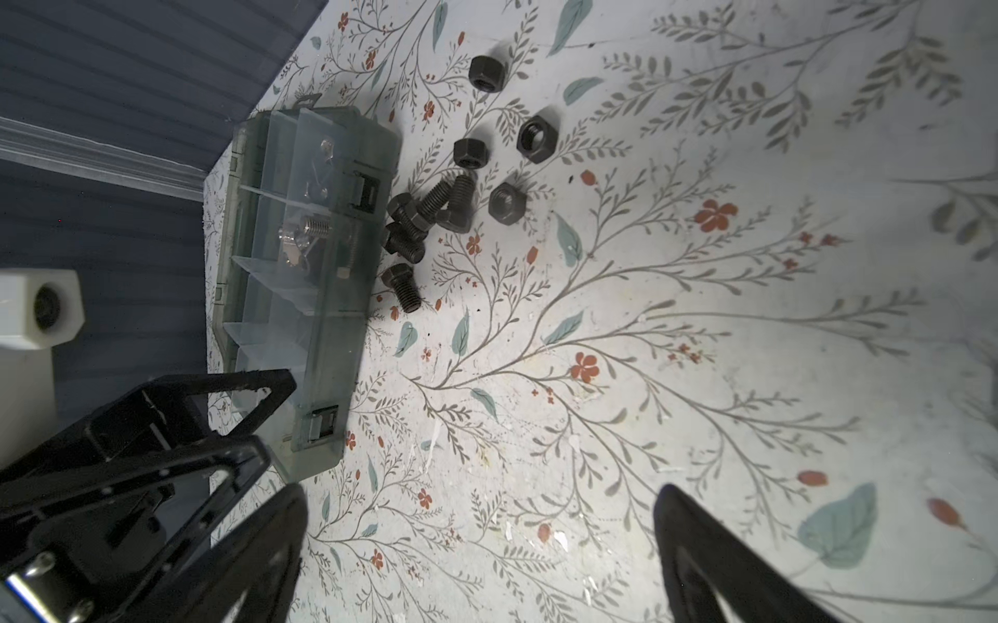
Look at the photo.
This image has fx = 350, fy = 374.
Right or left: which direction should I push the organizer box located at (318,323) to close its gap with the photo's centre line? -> right
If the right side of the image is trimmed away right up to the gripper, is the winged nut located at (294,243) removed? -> no
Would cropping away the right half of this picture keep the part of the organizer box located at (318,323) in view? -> yes
